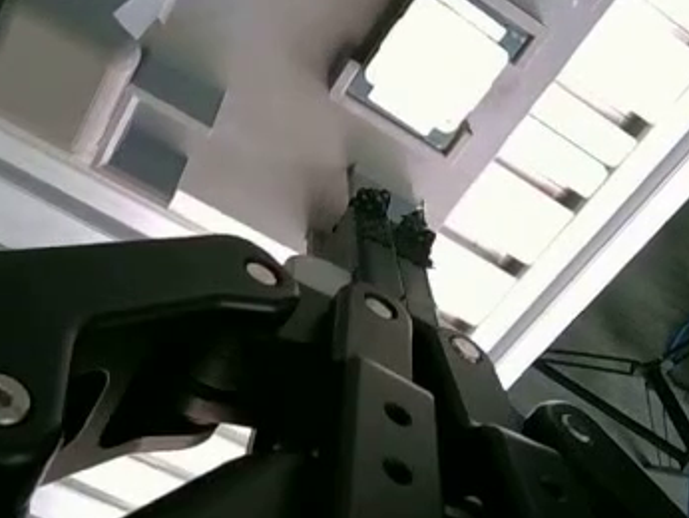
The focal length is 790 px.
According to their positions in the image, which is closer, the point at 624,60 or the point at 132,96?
the point at 132,96

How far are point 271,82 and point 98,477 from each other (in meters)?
0.25

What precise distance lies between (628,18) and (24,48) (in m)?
0.23

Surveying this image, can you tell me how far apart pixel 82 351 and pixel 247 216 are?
259 millimetres

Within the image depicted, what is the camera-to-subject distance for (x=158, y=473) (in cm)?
42.6

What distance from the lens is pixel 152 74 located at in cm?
29.5

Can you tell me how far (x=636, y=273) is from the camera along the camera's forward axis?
1.37 metres

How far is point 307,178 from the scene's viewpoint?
338mm

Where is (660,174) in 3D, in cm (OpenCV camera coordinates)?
(13.6, -3.6, 34.9)

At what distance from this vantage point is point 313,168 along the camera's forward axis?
33.6 centimetres

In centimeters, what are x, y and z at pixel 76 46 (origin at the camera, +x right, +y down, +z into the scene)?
(-5.8, -4.6, 17.1)

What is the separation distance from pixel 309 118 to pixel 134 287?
235mm

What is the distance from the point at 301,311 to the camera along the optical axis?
122mm

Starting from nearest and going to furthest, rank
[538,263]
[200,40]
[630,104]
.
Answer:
[200,40]
[630,104]
[538,263]

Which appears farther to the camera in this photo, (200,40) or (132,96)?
(200,40)

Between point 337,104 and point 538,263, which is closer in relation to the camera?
point 337,104

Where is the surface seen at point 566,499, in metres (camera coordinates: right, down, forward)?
(0.026, 0.028, 0.093)

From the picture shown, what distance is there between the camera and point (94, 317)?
90 millimetres

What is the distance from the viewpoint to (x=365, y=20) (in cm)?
30.7

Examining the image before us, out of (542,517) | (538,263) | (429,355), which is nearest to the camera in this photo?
(542,517)

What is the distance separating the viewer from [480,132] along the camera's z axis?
32.9 cm

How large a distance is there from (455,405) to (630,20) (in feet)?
0.82

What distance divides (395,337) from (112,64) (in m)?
0.10
